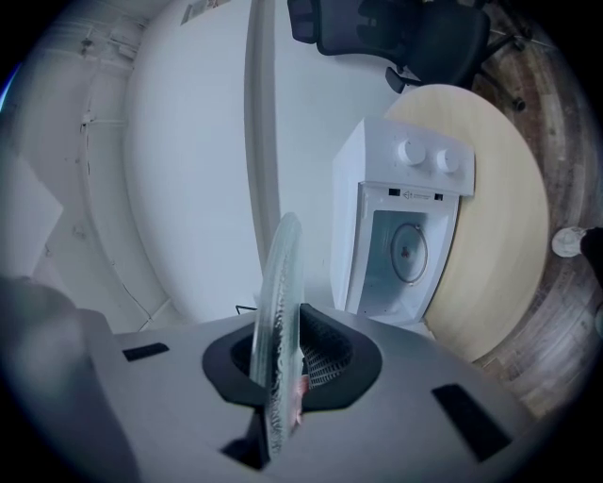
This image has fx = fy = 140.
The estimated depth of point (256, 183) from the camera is 0.93 m.
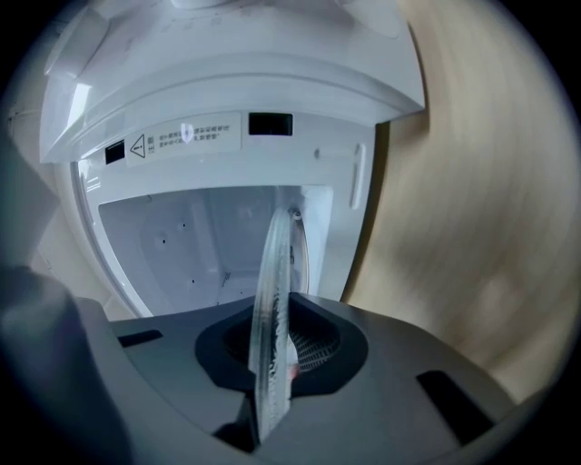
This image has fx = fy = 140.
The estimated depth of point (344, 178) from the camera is 0.07 m.
